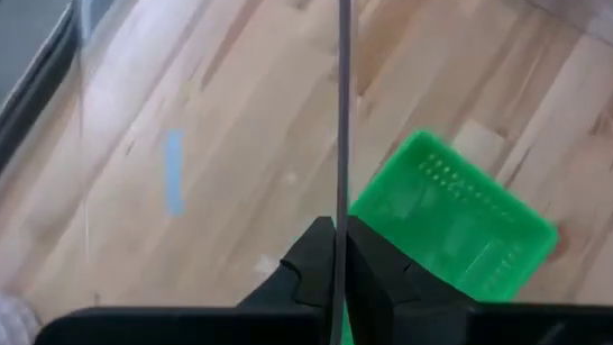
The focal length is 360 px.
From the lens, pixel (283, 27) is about 358 mm away.
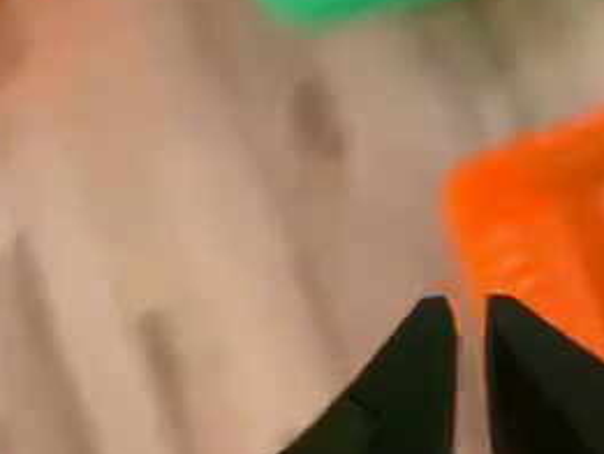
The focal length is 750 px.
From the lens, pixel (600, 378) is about 74 mm away.
